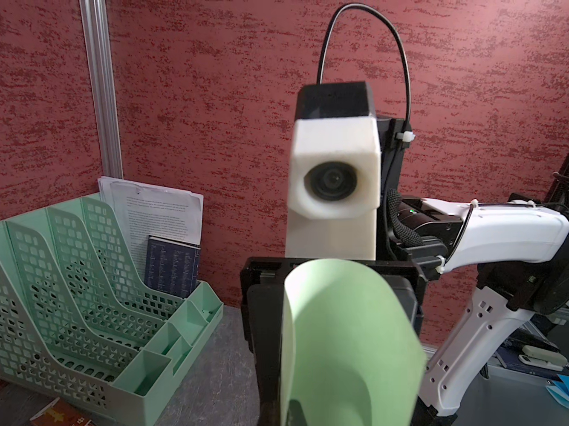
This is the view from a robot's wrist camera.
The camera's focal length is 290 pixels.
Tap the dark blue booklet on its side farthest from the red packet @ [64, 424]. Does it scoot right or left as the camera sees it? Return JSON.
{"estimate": "left"}

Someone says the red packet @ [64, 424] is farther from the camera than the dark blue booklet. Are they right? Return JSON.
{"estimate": "no"}

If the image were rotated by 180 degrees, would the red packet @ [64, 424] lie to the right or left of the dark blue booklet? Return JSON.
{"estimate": "right"}

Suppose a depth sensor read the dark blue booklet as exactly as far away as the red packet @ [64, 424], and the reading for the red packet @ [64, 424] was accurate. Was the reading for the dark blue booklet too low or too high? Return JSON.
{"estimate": "too low"}

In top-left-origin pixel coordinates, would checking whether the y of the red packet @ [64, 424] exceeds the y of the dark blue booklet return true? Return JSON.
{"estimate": "yes"}

